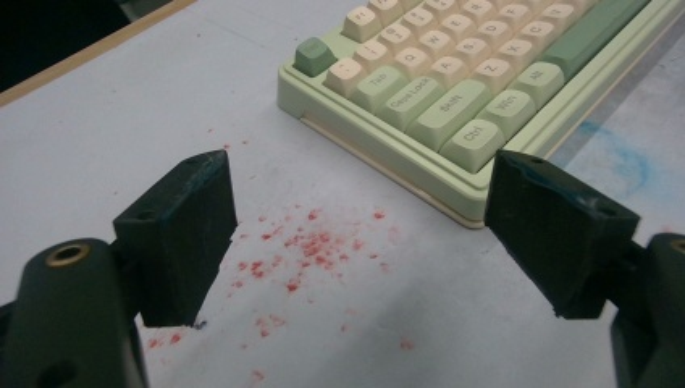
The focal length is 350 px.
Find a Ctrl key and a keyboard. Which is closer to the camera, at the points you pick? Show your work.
Ctrl key: at (469, 149), depth: about 14.0 cm
Keyboard: at (441, 81), depth: about 16.9 cm
Compare the depths: 14.0 < 16.9
Answer: Ctrl key
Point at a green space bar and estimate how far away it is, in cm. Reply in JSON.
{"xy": [579, 44], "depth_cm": 16.6}
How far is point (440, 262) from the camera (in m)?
0.144
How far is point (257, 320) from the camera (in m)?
0.144
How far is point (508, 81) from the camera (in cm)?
16.3
